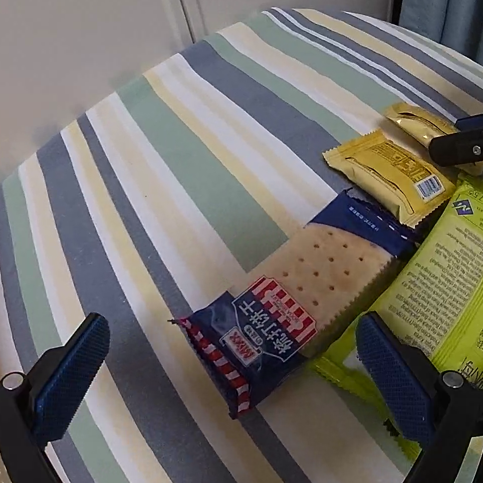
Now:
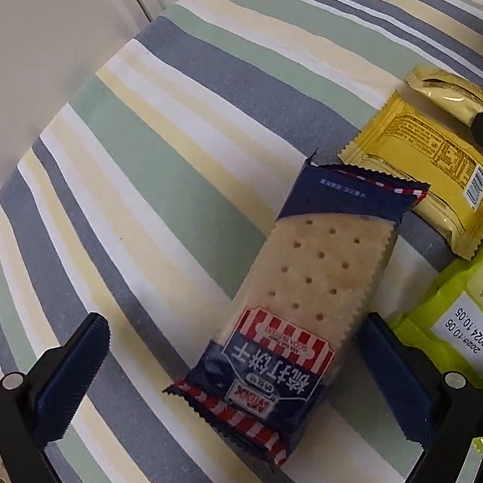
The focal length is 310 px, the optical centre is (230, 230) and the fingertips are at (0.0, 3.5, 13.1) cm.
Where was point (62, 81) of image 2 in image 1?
[112, 75]
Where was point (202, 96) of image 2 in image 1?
[227, 107]
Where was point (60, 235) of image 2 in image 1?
[91, 189]
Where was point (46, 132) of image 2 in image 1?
[91, 111]
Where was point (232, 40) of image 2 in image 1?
[257, 69]
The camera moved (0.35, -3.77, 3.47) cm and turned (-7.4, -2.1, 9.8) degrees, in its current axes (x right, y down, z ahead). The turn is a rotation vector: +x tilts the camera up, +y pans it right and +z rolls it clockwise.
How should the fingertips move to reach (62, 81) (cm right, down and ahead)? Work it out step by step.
In image 1: (112, 75)
Lens distortion: too large to triangulate
Depth ≈ 18.4 cm
Right of the camera ≈ -12.3 cm
Down from the camera ≈ -10.9 cm
From the fingertips = (right, down, depth) - fingertips = (-12.3, -10.9, 18.4) - (0.0, 3.5, 13.1) = (-12.3, -14.4, 5.3) cm
Between the fingers? no
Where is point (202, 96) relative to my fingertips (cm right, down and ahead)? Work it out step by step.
In image 1: (227, 107)
Lens distortion: small
Without the rotation = (227, 107) rotated by (7.4, 2.1, -9.8) degrees = (213, 60)
Parallax in y = 60 - 96 = -36 px
Pixels from centre = 60 - 230 = -170 px
Depth = (focal length · move down - pixels from centre · move ahead) / parallax = (310 · (-3.77) - (-170) · 3.47) / (-36) = (-1168.7 - (-589.9)) / (-36) = -578.8 / (-36) = 16.1 cm
Right of the camera ≈ -1.6 cm
Down from the camera ≈ -7.4 cm
From the fingertips = (right, down, depth) - fingertips = (-1.6, -7.4, 16.1) - (0.0, 3.5, 13.1) = (-1.6, -10.9, 3.0) cm
Between the fingers? no
